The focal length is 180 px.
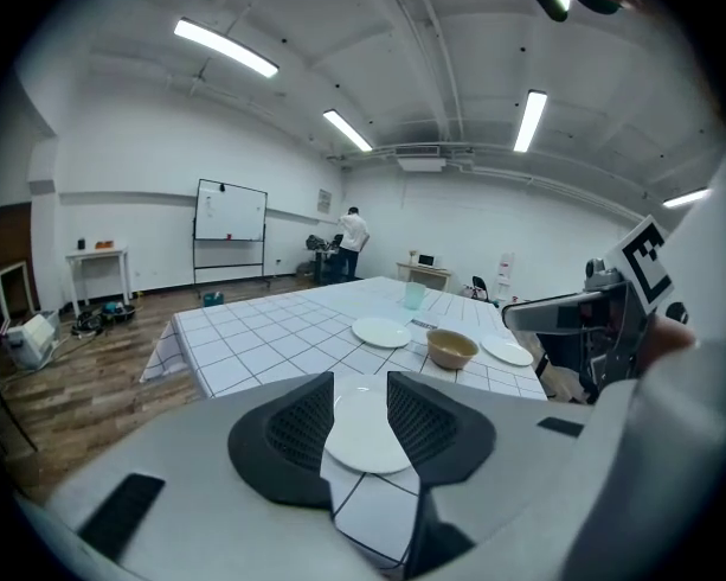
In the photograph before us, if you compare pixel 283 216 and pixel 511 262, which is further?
pixel 283 216

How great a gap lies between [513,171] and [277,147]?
4381mm

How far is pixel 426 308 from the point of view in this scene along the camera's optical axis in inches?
28.44

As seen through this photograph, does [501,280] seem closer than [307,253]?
Yes

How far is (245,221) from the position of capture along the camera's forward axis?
101.12 inches

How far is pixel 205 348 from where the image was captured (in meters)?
0.264

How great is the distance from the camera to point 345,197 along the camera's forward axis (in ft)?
15.099

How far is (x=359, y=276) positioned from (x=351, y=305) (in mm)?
4069

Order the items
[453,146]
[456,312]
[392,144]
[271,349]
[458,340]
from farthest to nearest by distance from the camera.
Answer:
[392,144] → [453,146] → [456,312] → [458,340] → [271,349]

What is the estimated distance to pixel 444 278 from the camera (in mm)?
3649

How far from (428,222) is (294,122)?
338.1cm

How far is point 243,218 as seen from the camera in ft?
8.264

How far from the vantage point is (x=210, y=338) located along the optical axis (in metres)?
0.294

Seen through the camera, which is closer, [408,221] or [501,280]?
[501,280]

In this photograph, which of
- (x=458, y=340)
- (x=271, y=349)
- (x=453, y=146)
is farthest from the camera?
(x=453, y=146)

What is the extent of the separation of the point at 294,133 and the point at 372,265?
133.83 inches

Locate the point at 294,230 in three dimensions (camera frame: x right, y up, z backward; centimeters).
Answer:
(-154.4, 133.9, -373.5)

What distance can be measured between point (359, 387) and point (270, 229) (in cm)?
377.2

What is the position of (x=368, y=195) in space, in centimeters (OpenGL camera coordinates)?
(15.4, 246.9, -426.5)

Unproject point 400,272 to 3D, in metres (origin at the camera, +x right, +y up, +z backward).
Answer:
(0.884, 0.427, -4.093)

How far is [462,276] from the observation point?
3419 mm

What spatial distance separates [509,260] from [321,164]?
4620 mm

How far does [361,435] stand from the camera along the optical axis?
0.179 metres
